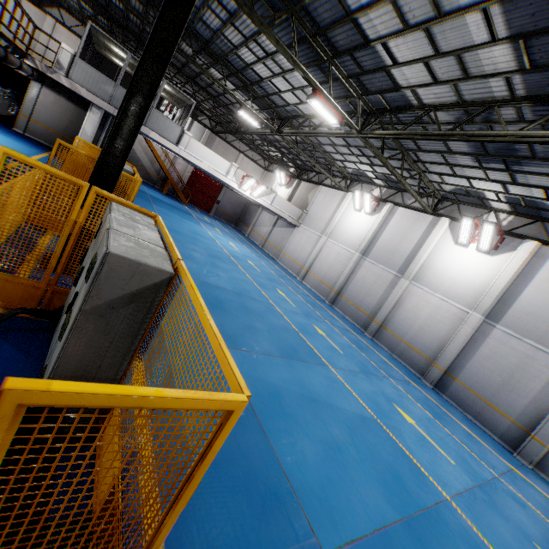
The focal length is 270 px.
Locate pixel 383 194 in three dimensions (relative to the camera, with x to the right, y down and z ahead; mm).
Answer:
(7647, -5652, 19344)

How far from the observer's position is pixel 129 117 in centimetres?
529

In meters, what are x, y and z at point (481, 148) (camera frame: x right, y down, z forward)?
(7.63, -4.63, 10.11)

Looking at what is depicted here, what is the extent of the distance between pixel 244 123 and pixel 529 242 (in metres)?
20.8

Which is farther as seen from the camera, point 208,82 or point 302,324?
point 208,82

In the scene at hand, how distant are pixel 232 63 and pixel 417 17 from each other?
1081 centimetres

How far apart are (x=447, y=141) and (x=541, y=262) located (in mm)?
6729

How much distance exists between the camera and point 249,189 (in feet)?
71.1

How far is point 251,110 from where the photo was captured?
16.4m

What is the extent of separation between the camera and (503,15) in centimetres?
576

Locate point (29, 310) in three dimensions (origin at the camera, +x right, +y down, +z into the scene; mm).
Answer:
(-3368, 501, 3775)

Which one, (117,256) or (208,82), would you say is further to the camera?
(208,82)

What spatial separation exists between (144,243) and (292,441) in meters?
4.11

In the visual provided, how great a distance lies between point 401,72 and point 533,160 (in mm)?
5298

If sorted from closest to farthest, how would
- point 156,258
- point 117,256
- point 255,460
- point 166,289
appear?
point 117,256 < point 156,258 < point 166,289 < point 255,460

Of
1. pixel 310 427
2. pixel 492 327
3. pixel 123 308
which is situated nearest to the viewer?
pixel 123 308

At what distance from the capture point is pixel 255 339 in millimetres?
7797

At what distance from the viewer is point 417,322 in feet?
48.6

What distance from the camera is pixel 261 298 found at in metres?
11.9

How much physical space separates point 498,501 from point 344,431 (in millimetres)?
4579

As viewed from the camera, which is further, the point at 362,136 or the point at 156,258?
the point at 362,136

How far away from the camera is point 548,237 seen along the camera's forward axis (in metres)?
11.8

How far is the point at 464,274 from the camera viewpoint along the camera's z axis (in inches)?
544
